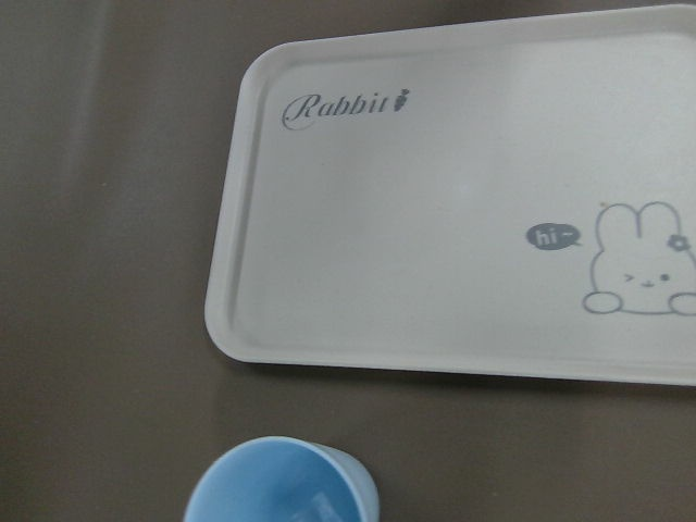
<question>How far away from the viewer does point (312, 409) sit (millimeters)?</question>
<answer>~288 mm.</answer>
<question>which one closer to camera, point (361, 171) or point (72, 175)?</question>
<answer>Point (361, 171).</answer>
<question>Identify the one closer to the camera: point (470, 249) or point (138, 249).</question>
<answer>Point (470, 249).</answer>
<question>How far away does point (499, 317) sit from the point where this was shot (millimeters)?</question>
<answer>~279 mm.</answer>
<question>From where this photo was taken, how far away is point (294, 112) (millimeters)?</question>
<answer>~349 mm.</answer>
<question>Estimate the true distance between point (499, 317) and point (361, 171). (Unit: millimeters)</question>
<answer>~125 mm.</answer>
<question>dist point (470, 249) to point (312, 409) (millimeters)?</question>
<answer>~130 mm.</answer>
